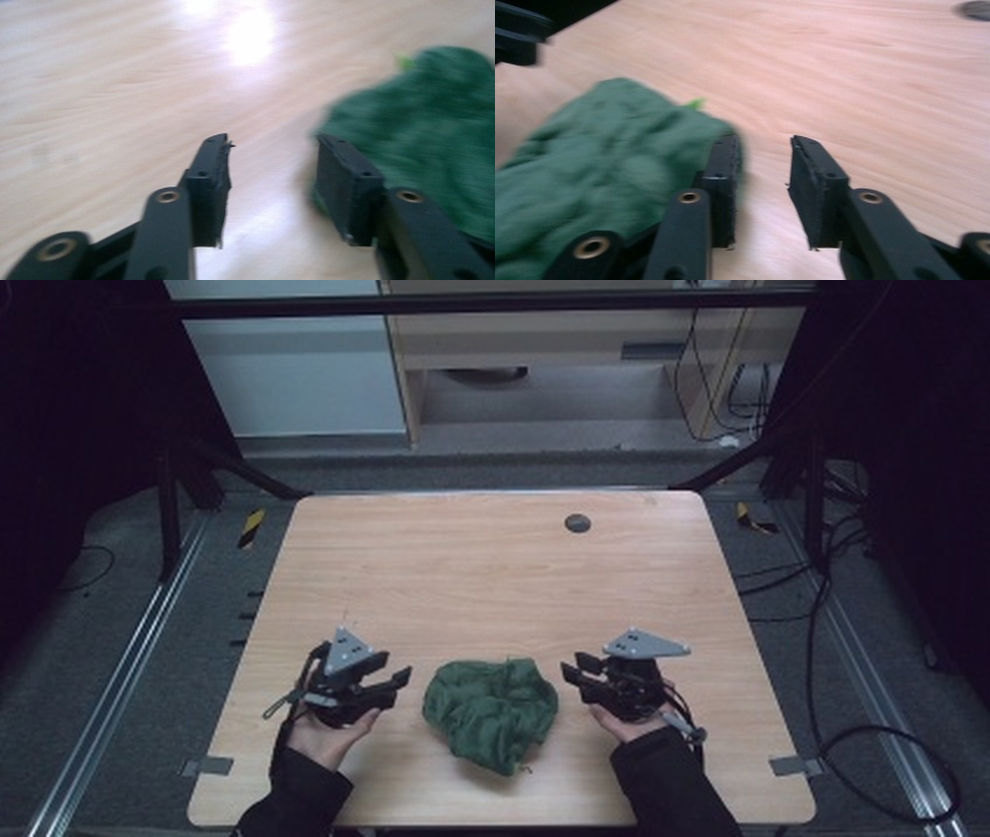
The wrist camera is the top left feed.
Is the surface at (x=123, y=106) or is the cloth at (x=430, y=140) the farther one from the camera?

The surface at (x=123, y=106).

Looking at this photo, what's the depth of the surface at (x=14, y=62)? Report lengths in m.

0.267 m.

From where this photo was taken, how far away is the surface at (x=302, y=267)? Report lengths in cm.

16.0 cm.

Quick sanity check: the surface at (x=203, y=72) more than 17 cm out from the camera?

Yes.

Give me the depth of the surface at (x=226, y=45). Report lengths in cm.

28.5 cm.

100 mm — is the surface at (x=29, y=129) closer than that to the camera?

No.

